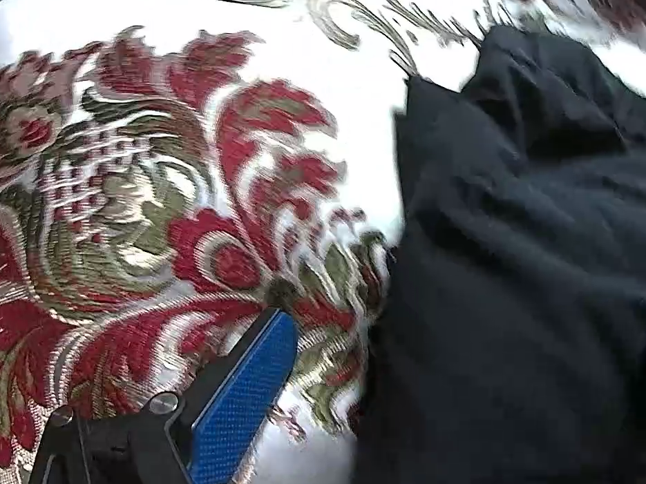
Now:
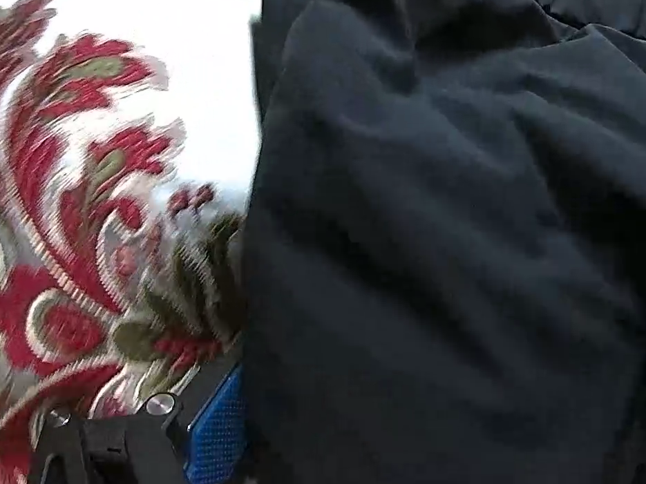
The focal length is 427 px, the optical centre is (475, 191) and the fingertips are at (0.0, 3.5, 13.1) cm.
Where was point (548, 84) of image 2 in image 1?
[619, 184]
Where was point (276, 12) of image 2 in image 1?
[422, 109]
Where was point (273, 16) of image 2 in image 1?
[420, 111]
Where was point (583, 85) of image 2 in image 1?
[645, 187]
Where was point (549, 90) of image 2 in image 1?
[620, 189]
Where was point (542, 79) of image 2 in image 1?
[615, 181]
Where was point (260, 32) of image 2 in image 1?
[404, 120]
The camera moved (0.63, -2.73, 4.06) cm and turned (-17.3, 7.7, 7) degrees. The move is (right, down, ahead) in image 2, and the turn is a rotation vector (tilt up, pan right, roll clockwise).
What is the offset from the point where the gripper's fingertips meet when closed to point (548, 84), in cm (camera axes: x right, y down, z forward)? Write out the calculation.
Same point in image 1: (619, 184)
Lens distortion: small
With the camera's turn undone = (619, 184) rotated by (17.3, -7.7, -7) degrees = (554, 38)
Parallax in y = 38 - 84 = -46 px
Pixels from centre = 38 - 191 = -153 px
Depth = (focal length · move down - pixels from centre · move ahead) / parallax = (427 · (-2.73) - (-153) · 4.06) / (-46) = (-1165.71 - (-621.18)) / (-46) = -544.53 / (-46) = 11.8 cm
Right of the camera = (x - centre x) · depth / focal length = (548 - 475) · 11.8 / 427 = 2.0 cm
Down from the camera = (y - centre y) · depth / focal length = (84 - 191) · 11.8 / 427 = -3.0 cm
Offset = (right, down, depth) - fingertips = (2.0, -3.0, 11.8) - (0.0, 3.5, 13.1) = (2.0, -6.5, -1.3) cm
Between the fingers? no
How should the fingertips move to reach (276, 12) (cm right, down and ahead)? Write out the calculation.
Same point in image 1: (422, 109)
Lens distortion: too large to triangulate
Depth ≈ 12.2 cm
Right of the camera ≈ -6.7 cm
Down from the camera ≈ -6.0 cm
Offset = (right, down, depth) - fingertips = (-6.7, -6.0, 12.2) - (0.0, 3.5, 13.1) = (-6.7, -9.5, -0.9) cm
Between the fingers? no
